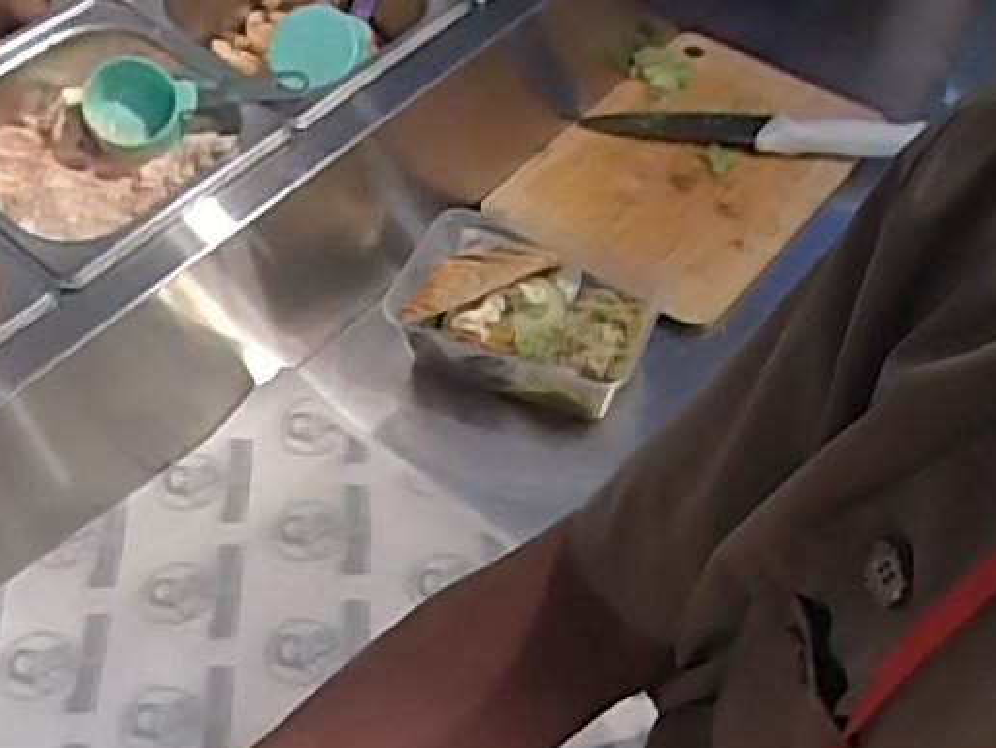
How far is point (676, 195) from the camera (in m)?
0.891
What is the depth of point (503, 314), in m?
0.752
